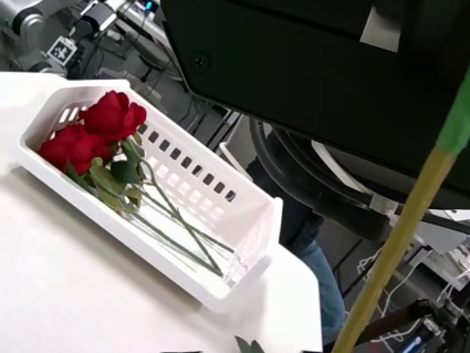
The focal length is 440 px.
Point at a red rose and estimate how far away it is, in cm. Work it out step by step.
Location: (113, 115)
Edges: (93, 133), (134, 103)
Apparent span = sqrt((134 - 93)^2 + (133 - 103)^2) = 51 px
True span ≈ 7.4 cm
Distance = focal length * true span / apparent span = 440 * 7.4 / 51 = 63.8 cm
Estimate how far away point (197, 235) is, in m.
0.716
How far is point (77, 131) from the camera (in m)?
0.580
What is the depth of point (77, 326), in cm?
41.6
